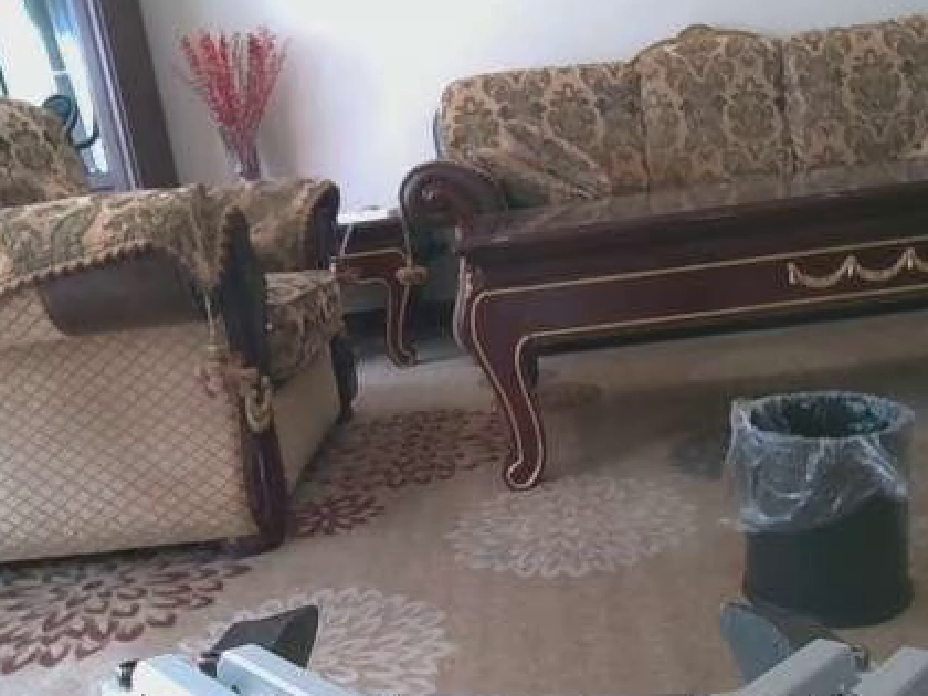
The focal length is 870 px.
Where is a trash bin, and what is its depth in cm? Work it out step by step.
Location: (818, 460)
Edge pixels: (740, 508), (906, 510)
Apparent size = sqrt((906 - 740)**2 + (510 - 508)**2) = 166 px
True size ~ 20.2 cm
Depth = focal length * true size / apparent size = 870 * 20.2 / 166 = 105.9 cm
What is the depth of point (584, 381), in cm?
252.5
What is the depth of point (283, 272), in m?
2.161
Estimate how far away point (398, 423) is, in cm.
234.1
